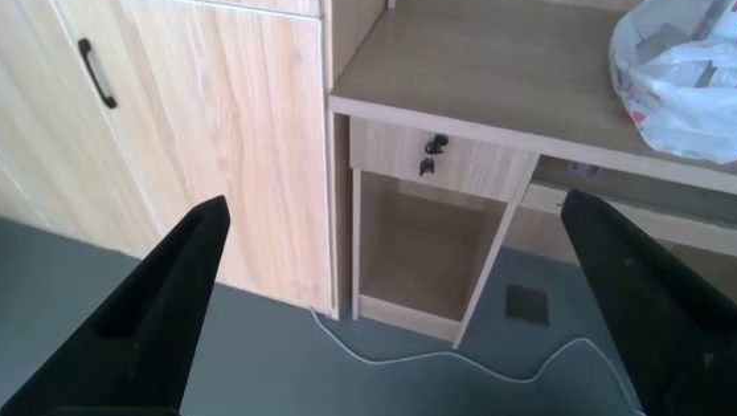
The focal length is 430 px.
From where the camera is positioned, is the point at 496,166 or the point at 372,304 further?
the point at 372,304

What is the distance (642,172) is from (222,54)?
597mm

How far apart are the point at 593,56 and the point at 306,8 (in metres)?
0.49

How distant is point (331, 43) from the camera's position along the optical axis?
59.0cm

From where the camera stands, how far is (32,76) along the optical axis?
0.75 metres

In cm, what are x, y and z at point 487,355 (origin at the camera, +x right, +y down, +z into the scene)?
(29.0, 36.3, 106.1)

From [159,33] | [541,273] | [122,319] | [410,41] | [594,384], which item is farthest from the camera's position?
[541,273]

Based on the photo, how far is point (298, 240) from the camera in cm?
87.6

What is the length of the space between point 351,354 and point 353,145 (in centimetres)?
57.7

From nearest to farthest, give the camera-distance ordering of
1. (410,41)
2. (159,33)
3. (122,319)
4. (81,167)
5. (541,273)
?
(122,319), (159,33), (410,41), (81,167), (541,273)

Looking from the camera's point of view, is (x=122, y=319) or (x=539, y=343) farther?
(x=539, y=343)

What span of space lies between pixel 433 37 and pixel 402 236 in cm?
53.5

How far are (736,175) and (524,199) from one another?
0.830 feet

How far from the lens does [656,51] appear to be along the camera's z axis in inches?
24.22

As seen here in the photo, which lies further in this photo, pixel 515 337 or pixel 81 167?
pixel 515 337

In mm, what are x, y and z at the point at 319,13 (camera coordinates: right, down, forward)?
(-63, -243, 554)

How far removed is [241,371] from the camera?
100.1 centimetres

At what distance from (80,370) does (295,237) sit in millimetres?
811

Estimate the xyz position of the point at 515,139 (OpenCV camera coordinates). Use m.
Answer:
(0.199, -0.092, 0.604)

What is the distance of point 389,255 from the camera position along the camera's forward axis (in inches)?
43.60

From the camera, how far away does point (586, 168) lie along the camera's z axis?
2.223ft

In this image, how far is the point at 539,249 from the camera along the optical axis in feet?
4.09

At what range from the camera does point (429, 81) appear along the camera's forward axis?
668mm
